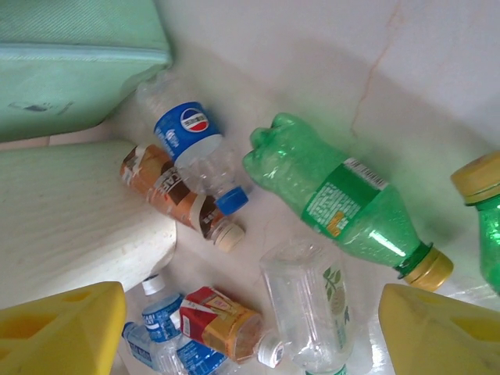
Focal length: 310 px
- Give the 3D coordinates of the green soda bottle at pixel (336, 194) relative to the camera origin, in millimetres, with the axis convention x right, y down, z forward.
= (57, 5, 198)
